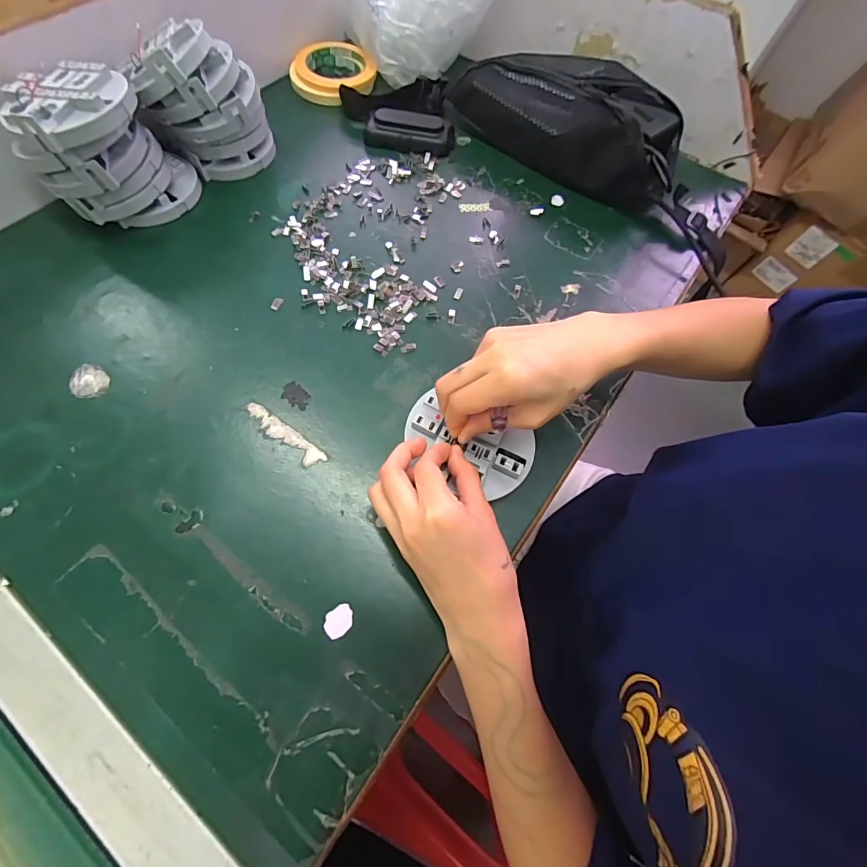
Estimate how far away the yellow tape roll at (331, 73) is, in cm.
56.9
